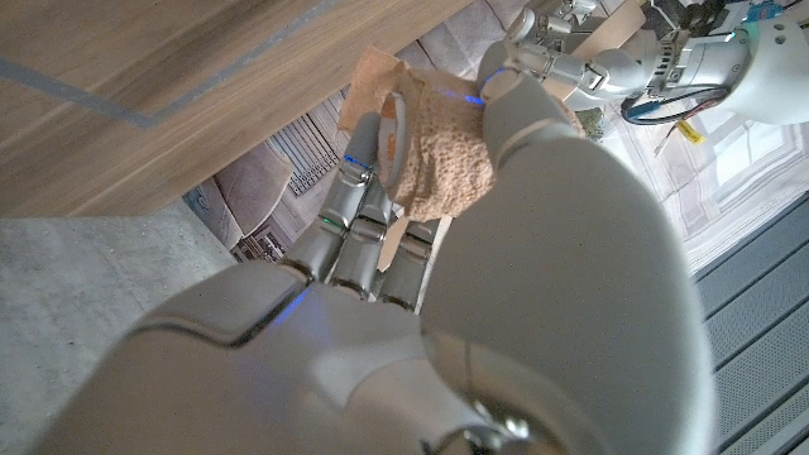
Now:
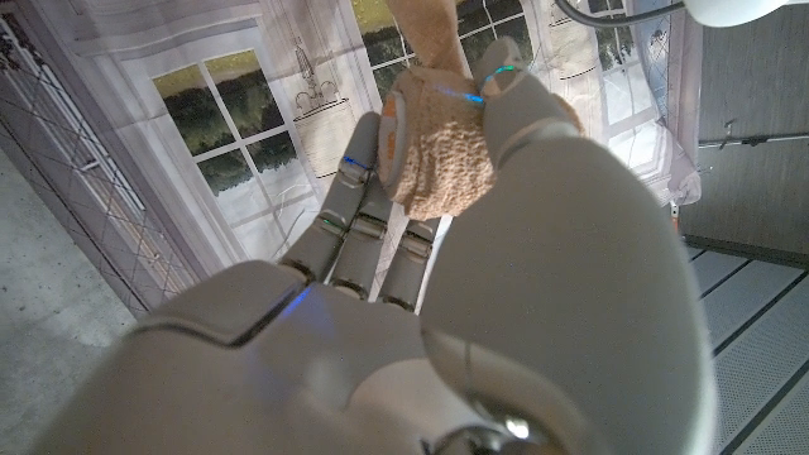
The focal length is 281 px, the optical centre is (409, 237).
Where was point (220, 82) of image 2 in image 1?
hidden
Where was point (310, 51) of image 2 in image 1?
hidden
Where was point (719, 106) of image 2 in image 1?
out of view
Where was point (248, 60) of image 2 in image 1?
hidden
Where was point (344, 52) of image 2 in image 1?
hidden
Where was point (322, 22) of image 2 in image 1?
hidden
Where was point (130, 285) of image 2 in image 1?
hidden
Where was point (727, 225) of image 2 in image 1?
out of view
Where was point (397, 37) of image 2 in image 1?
hidden
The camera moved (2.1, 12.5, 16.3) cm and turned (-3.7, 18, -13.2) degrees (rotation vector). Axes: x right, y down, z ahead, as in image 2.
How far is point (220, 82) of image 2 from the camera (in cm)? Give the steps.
Match in image 1: hidden, so can't triangulate
Depth ≈ 48.5 cm
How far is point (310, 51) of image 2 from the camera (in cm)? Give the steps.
Match in image 1: hidden, so can't triangulate
Depth ≈ 51.5 cm
